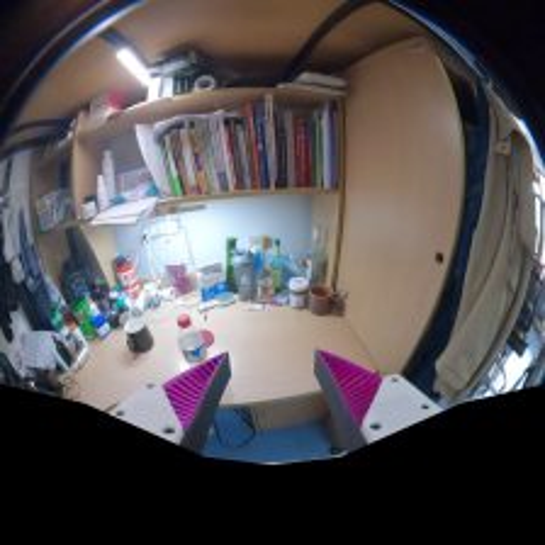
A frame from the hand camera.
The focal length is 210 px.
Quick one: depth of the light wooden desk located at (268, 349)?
69.2 centimetres
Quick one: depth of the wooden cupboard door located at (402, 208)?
44.3 centimetres
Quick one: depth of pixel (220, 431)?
101.8 centimetres
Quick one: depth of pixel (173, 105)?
50.2 centimetres
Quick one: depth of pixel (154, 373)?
55.5 centimetres
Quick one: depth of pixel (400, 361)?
48.0 centimetres
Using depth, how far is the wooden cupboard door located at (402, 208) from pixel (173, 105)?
79.8 centimetres
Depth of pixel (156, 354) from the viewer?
63.3 centimetres
